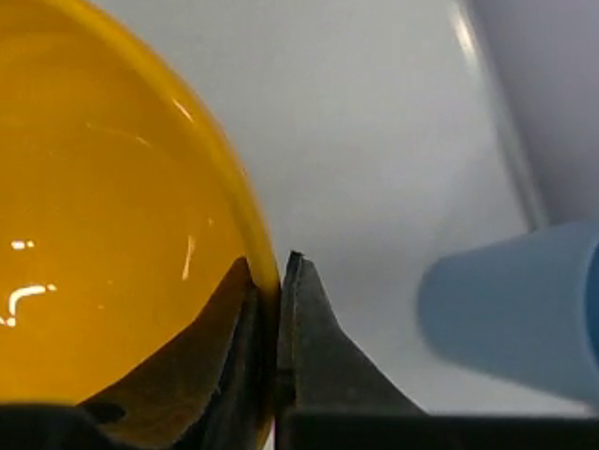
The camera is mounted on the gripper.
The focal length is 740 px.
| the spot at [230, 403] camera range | 3.3 inches. |
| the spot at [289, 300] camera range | 4.7 inches. |
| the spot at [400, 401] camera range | 3.2 inches. |
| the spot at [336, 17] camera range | 15.5 inches. |
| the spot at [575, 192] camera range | 18.1 inches. |
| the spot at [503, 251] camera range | 13.7 inches. |
